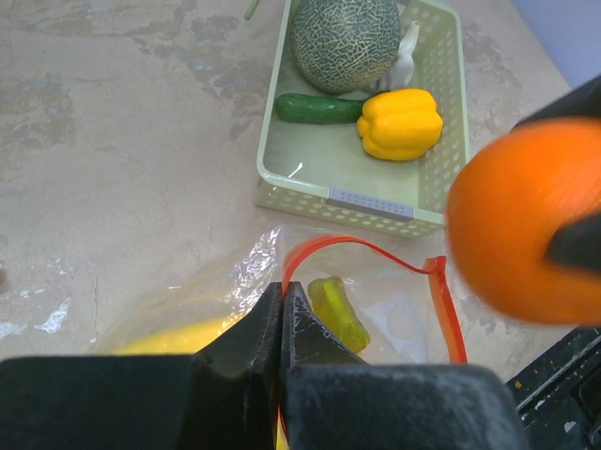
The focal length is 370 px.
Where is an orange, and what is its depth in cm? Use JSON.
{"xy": [532, 182], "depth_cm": 11.2}
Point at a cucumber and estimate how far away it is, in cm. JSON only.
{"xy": [301, 108], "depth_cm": 40.4}
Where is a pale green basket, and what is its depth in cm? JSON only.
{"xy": [317, 173], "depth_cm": 40.5}
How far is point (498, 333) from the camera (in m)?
0.409
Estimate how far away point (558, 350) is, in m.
0.425
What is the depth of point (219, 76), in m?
0.413
